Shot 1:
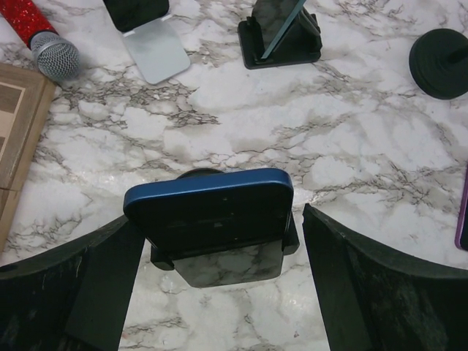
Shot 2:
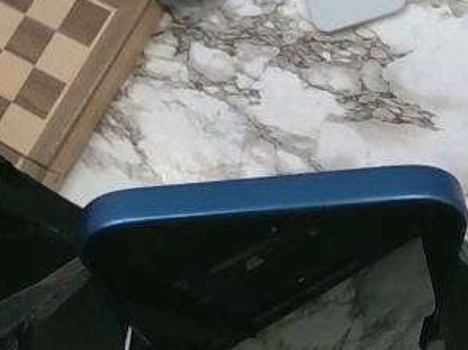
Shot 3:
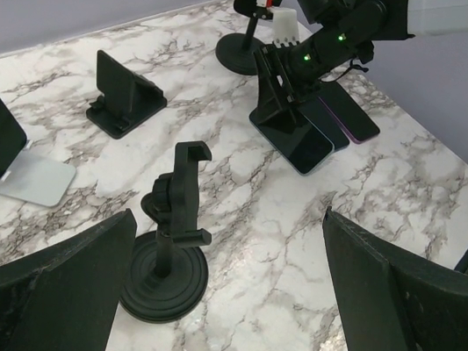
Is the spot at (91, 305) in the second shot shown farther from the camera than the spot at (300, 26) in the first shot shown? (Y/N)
N

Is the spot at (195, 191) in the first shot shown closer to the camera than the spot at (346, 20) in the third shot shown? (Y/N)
Y

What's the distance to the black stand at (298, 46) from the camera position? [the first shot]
0.412 metres

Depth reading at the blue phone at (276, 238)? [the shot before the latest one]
0.112 metres

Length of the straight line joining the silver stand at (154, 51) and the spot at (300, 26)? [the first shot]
0.208 metres

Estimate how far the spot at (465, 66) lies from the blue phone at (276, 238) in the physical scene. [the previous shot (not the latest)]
0.330 metres

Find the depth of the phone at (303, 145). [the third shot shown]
0.581 metres

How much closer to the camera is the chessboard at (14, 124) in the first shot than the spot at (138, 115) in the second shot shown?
0.119 metres

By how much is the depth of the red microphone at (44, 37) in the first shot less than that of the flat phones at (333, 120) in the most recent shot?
0.306 metres

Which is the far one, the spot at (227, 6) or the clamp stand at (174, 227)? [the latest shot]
The spot at (227, 6)

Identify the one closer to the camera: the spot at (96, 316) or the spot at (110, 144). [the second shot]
The spot at (96, 316)

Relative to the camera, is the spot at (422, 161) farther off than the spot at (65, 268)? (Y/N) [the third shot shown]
Y

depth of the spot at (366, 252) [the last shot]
0.098 metres

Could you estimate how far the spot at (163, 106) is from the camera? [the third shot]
0.570 metres

